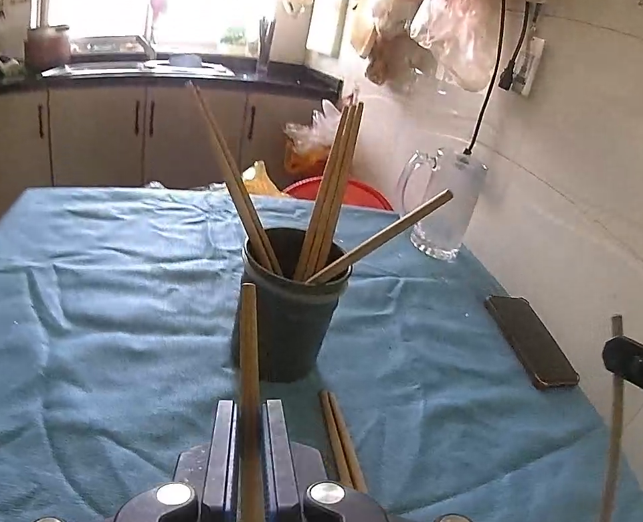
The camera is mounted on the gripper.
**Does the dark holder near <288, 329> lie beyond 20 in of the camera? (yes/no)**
no

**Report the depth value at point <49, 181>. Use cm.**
132.2 cm, roughly.

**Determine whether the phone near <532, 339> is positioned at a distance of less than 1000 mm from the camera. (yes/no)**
yes

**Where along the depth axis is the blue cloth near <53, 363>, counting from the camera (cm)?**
It's 26.9 cm away.

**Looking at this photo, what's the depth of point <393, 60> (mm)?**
Approximately 1072 mm.

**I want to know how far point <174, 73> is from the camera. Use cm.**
The camera is 131.6 cm from point <174, 73>.

